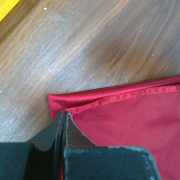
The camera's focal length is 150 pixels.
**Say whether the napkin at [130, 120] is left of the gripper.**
Nope

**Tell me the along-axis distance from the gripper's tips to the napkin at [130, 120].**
Roughly 0.016 metres ahead of the tips.

